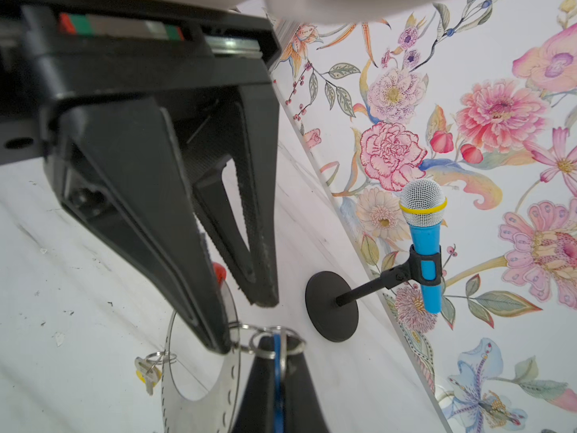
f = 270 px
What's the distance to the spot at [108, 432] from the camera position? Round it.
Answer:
27 centimetres
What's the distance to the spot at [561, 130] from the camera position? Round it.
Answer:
41 centimetres
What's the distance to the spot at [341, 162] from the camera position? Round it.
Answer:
68 centimetres
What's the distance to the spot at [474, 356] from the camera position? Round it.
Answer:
54 centimetres
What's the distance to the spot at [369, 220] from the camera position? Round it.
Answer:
65 centimetres
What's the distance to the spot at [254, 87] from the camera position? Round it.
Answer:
9 centimetres
